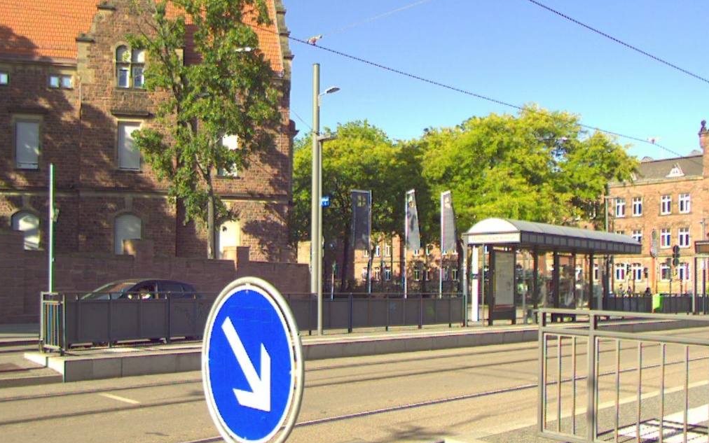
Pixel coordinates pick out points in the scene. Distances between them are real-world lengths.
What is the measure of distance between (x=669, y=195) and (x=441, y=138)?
4532 centimetres

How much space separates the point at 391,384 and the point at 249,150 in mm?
29622

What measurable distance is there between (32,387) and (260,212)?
29.6 m

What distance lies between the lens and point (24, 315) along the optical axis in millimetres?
19416

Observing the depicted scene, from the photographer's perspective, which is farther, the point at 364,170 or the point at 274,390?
the point at 364,170

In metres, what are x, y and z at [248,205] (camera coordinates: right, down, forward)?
(-5.92, -0.87, 37.93)

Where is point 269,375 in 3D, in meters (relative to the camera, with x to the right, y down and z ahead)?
(-1.34, 2.32, 10.63)

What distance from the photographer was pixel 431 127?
170 feet

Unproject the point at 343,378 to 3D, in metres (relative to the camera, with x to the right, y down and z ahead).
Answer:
(-0.18, 2.29, 10.42)

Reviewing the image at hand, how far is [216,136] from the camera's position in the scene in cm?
3788

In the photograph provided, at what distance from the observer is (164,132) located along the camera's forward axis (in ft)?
118

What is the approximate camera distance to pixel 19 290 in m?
19.4

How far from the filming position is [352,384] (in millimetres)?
9709

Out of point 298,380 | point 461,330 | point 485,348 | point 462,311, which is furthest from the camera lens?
point 462,311

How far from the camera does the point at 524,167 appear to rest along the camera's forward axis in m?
53.7

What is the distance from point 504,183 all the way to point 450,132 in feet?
25.3

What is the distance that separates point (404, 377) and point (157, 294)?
696 centimetres

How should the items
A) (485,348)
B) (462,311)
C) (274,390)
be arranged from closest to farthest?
1. (274,390)
2. (485,348)
3. (462,311)

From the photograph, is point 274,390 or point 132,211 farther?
point 132,211

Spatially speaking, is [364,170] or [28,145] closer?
[28,145]

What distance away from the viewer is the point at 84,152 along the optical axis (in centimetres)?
3481

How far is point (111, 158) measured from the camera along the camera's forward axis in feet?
116

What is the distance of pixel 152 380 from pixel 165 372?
0.60m
